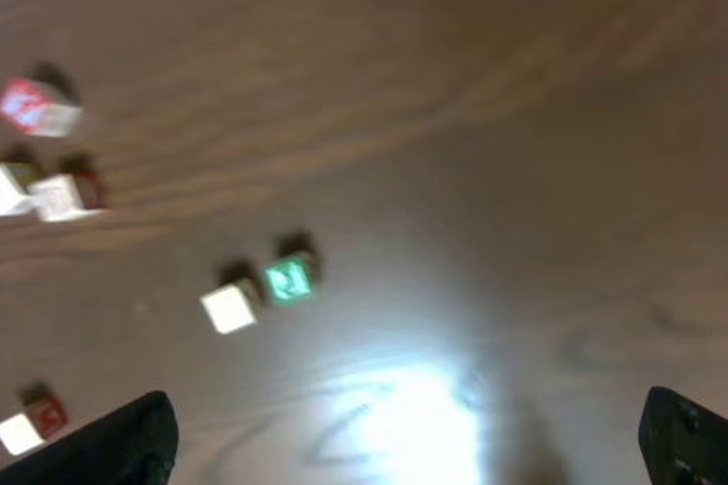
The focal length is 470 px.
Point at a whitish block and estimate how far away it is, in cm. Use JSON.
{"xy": [230, 306], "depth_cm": 35.3}
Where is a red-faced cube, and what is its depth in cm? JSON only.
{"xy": [36, 107], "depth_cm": 33.4}
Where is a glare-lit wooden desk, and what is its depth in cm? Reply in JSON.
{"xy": [592, 172], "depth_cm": 35.0}
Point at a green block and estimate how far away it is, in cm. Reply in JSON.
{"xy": [291, 279], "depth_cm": 34.8}
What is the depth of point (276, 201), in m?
0.368
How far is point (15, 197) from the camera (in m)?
0.347
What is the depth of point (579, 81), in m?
0.339
